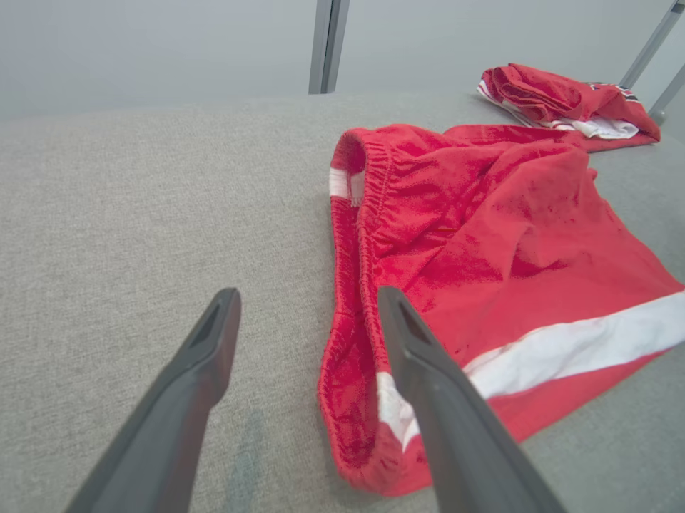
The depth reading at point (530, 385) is 18.9 centimetres.
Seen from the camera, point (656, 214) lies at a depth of 34.4 centimetres.
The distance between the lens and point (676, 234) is 32.9 centimetres.
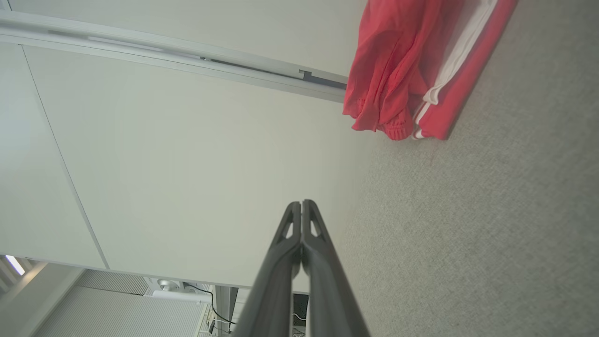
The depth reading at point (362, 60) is 21.0 centimetres.
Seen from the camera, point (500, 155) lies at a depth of 14.6 centimetres.
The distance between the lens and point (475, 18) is 16.8 centimetres.
